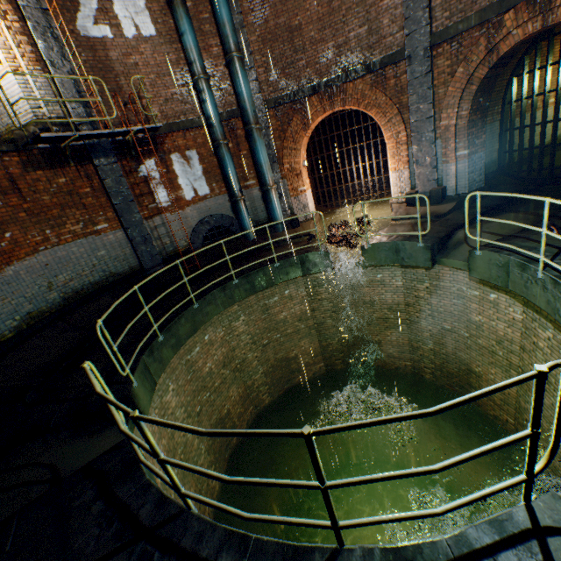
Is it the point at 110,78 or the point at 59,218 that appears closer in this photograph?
the point at 59,218

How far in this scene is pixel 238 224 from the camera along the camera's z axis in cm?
1139

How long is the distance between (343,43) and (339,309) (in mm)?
8824

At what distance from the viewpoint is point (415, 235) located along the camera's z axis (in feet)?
25.7

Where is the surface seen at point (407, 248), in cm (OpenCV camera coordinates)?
(345, -87, 764)

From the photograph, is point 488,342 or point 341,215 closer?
point 488,342

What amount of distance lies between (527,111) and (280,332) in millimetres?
12424

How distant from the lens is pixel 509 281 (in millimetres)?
5562

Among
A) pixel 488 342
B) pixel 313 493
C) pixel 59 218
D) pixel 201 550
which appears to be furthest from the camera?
pixel 313 493

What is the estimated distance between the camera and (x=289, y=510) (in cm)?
1178

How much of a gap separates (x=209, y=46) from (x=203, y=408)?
1166cm

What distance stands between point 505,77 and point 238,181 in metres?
9.56

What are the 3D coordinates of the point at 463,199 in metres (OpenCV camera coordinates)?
(5.85, -2.59, 8.98)

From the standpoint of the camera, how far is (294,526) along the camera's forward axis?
11367 mm

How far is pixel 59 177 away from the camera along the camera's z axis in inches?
308

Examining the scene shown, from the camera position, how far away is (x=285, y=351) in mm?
10227

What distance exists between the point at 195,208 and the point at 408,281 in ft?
26.1

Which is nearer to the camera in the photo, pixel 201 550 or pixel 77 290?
pixel 201 550

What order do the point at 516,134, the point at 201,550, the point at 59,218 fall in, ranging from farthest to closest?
the point at 516,134
the point at 59,218
the point at 201,550

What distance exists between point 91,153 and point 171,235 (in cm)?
332

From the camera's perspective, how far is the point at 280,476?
1120cm

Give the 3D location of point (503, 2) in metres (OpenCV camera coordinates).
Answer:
(5.33, -6.65, 6.71)

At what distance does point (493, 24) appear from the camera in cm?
705
